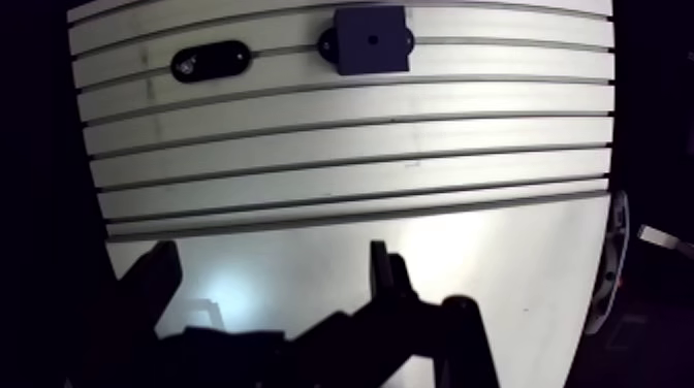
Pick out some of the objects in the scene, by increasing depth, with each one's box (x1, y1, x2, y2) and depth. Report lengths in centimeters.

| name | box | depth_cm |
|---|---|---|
| dark purple square block | [335, 6, 410, 75] | 39.9 |
| black oval plate | [169, 41, 252, 83] | 44.6 |
| silver metal strip | [73, 7, 613, 88] | 45.2 |
| silver metal strip | [77, 45, 614, 121] | 47.0 |
| silver metal strip | [84, 83, 613, 155] | 48.8 |
| silver metal strip | [91, 117, 613, 189] | 50.5 |
| silver metal strip | [99, 149, 610, 222] | 52.2 |
| silver metal strip | [156, 195, 609, 388] | 57.0 |

